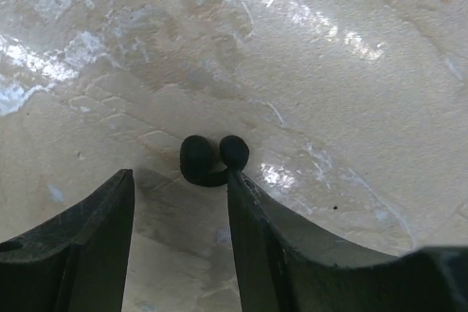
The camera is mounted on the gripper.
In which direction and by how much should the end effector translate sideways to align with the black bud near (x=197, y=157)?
right: 0.7 cm

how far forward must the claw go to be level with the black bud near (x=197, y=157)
0.6 cm

